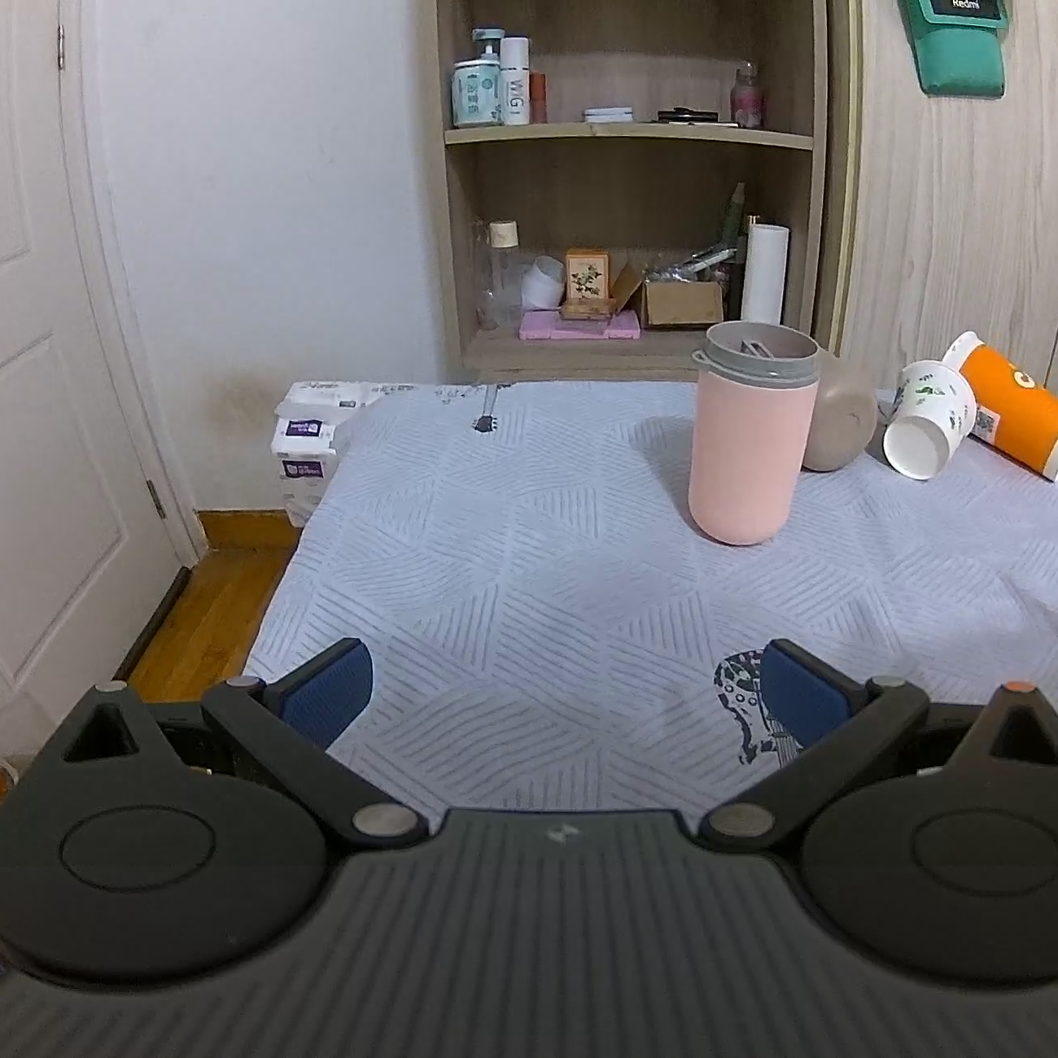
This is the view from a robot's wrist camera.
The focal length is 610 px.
Pick the item nearer the photo's left edge: the orange paper cup near (1020, 408) or the pink cup near (748, 440)?
The pink cup
Which sits closer to the frame's left border: the white leaf-print paper cup near (929, 420) or the pink cup near (748, 440)?
The pink cup
In a 1x2 grid whose cells are indexed by increasing x, which cell contains the white leaf-print paper cup near (929, 420), column 0 or column 1?
Column 1
